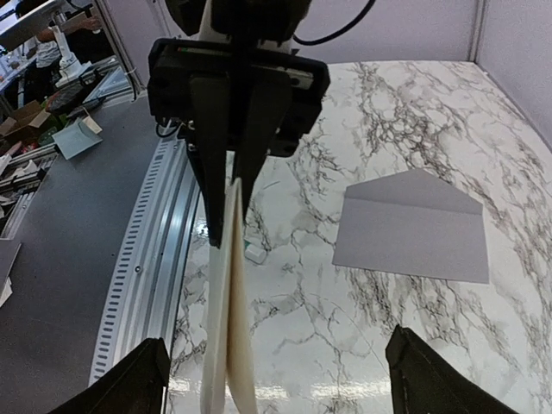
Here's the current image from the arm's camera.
1. Rotating the image by a half turn, which half holds the grey envelope at pixel x=410, y=228, left or right?
Left
2. If the grey envelope at pixel x=410, y=228 and the tube at pixel x=256, y=253 swapped places, would the grey envelope at pixel x=410, y=228 end up farther right in the picture?
No
